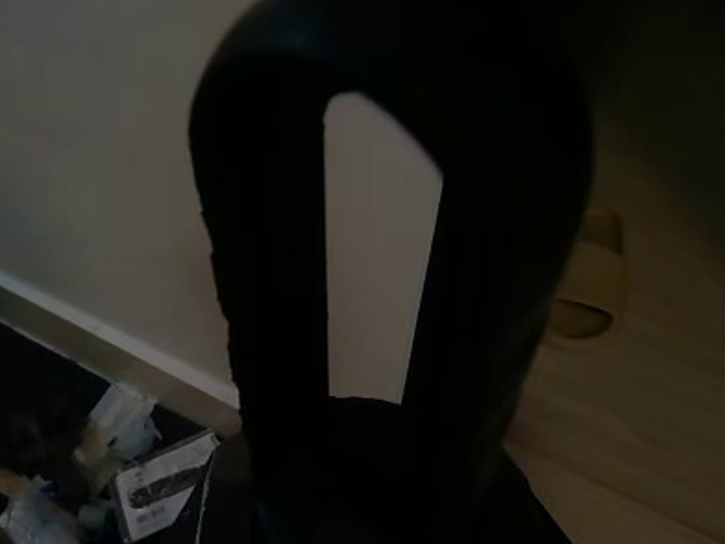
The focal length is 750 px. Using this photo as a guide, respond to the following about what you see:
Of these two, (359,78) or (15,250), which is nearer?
(359,78)

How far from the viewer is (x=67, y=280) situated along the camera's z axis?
73.5cm

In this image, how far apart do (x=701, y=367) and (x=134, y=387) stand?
0.653 metres

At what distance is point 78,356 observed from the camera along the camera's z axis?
32.08 inches

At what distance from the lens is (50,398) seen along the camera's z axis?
790 millimetres

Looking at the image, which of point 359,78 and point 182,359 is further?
point 182,359

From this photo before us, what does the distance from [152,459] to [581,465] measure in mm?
462

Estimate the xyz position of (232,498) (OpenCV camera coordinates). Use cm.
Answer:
(-1.4, 2.4, 7.6)

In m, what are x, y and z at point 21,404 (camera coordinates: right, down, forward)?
(-0.379, 0.146, 0.784)

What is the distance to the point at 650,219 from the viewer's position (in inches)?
34.23

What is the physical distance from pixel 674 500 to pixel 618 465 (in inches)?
2.58

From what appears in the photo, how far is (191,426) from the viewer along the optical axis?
2.560 ft

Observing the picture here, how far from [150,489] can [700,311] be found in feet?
2.099

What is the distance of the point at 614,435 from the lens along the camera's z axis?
0.858m

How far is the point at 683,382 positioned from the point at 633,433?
9.2 centimetres

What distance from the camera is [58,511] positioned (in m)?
0.669

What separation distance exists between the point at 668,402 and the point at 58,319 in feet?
2.270

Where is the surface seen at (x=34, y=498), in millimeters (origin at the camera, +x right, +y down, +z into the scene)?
(-315, 216, 674)

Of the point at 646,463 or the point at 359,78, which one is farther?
the point at 646,463

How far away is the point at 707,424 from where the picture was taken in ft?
2.882

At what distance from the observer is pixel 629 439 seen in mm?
857
